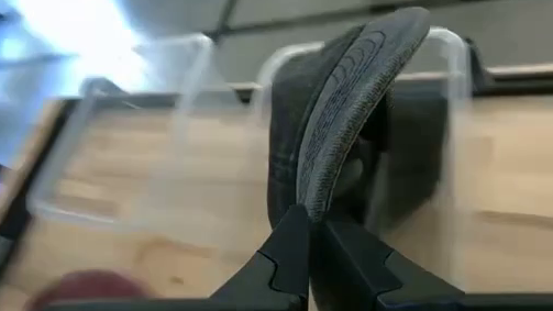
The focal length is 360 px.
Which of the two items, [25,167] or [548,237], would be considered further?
[25,167]

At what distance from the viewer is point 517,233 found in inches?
13.29

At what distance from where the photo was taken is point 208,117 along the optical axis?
0.607 m

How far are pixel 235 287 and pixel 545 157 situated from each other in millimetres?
414

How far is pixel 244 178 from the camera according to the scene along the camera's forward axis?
0.511m

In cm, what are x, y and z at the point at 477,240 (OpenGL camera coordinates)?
(20.3, -8.5, -34.9)

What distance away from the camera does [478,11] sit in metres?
1.387

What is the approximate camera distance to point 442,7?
58.08 inches

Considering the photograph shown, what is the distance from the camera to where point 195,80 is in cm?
41.5

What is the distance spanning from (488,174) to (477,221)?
55 mm

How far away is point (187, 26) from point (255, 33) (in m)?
0.547

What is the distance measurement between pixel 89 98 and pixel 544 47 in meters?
1.413

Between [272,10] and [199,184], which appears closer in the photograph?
[199,184]

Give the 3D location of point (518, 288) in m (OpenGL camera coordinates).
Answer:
(0.224, -0.123, -0.316)

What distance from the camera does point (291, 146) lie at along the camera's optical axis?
13.4cm

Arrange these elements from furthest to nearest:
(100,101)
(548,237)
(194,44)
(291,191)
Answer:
(100,101), (194,44), (548,237), (291,191)

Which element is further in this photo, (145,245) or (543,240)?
(145,245)

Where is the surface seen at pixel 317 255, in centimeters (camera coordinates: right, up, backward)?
(1.1, -2.7, -9.6)

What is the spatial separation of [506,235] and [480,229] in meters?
0.023

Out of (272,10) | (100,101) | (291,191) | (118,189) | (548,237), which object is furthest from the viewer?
(272,10)

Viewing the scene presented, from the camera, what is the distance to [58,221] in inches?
25.04

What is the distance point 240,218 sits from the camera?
481 millimetres

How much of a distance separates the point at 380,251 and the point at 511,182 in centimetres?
36.5
